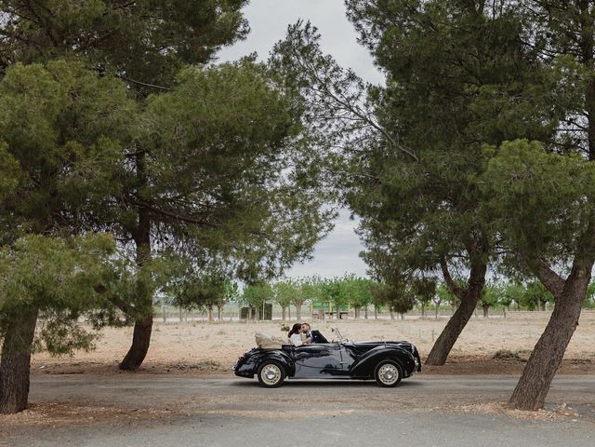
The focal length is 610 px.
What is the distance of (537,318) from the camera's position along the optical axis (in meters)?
68.2

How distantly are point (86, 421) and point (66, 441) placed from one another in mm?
1528

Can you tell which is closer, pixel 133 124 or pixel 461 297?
pixel 133 124

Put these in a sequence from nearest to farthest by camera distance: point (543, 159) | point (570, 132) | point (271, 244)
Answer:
point (543, 159) → point (570, 132) → point (271, 244)

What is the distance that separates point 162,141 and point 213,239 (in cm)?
262

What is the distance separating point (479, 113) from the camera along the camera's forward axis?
10133mm

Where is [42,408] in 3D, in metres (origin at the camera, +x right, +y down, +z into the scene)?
(-4.41, 3.19, 10.57)

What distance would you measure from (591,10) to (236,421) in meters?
8.50

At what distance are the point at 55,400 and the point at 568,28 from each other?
37.4 ft

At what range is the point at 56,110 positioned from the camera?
8.34m

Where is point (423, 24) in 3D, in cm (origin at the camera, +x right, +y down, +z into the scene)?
(232, -365, 1125)

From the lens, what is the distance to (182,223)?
1281cm

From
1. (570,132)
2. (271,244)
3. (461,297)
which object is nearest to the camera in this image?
(570,132)

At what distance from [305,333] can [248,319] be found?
57.7m

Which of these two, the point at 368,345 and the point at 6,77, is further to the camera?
the point at 368,345

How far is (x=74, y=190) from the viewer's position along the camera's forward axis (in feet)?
28.8

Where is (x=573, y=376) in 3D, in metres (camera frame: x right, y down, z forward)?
(7.14, 3.96, 15.84)

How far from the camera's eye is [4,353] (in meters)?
8.76

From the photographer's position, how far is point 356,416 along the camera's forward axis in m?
9.63

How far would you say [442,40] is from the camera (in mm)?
10977

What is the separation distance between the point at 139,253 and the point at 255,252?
3167mm

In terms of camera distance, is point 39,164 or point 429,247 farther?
point 429,247

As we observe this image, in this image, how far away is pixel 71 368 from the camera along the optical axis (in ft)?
61.9
